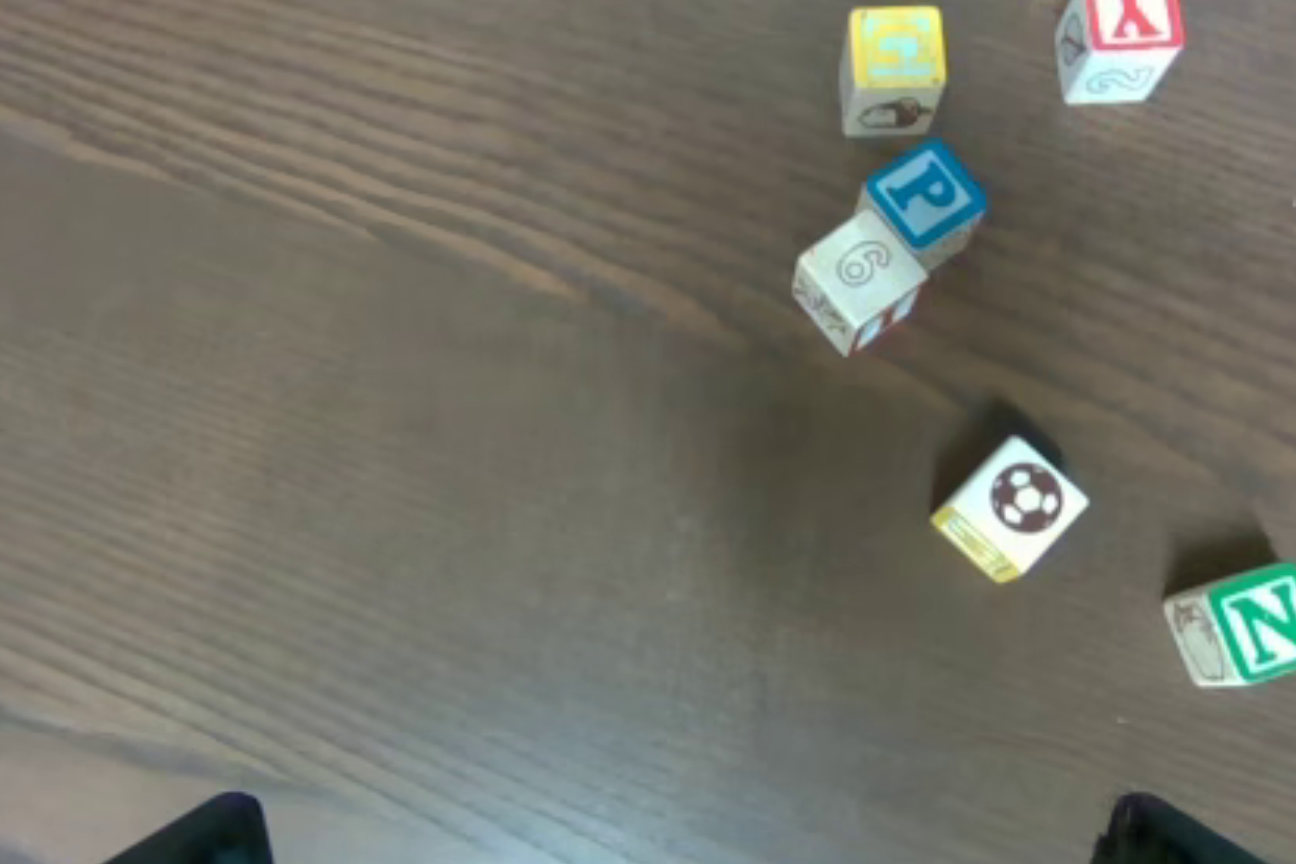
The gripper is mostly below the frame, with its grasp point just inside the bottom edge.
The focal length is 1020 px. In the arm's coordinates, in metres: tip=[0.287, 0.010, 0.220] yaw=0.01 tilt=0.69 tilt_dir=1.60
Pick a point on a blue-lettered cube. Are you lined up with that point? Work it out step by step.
Blue-lettered cube: pixel (921, 195)
Spot straight below the gripper: (679, 771)
Offset right in the picture: about 0.077 m
Offset up in the picture: about 0.179 m
Picture right, in the arm's axes = (cos(yaw), sin(yaw)) = (cos(0.01), sin(0.01)) = (1.000, 0.010)
Picture up, in the arm's axes = (-sin(yaw), cos(yaw)) = (-0.010, 1.000)
Move = offset right * picture right + offset up * picture up = 0.077 * (1.000, 0.010) + 0.179 * (-0.010, 1.000) = (0.075, 0.180) m
Goal = tip + move = (0.287, 0.010) + (0.075, 0.180) = (0.362, 0.190) m
Distance to move = sqrt(0.075^2 + 0.180^2) = 0.195 m
Lined up (within 0.02 m)? 0.195 >= 0.02, so no
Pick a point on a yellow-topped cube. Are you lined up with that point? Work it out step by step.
Yellow-topped cube: pixel (893, 61)
Spot straight below the gripper: (679, 771)
Offset right in the picture: about 0.069 m
Offset up in the picture: about 0.228 m
Picture right, in the arm's axes = (cos(yaw), sin(yaw)) = (cos(0.01), sin(0.01)) = (1.000, 0.010)
Picture up, in the arm's axes = (-sin(yaw), cos(yaw)) = (-0.010, 1.000)
Move = offset right * picture right + offset up * picture up = 0.069 * (1.000, 0.010) + 0.228 * (-0.010, 1.000) = (0.067, 0.229) m
Goal = tip + move = (0.287, 0.010) + (0.067, 0.229) = (0.354, 0.239) m
Distance to move = sqrt(0.067^2 + 0.229^2) = 0.239 m
Lined up (within 0.02 m)? 0.239 >= 0.02, so no
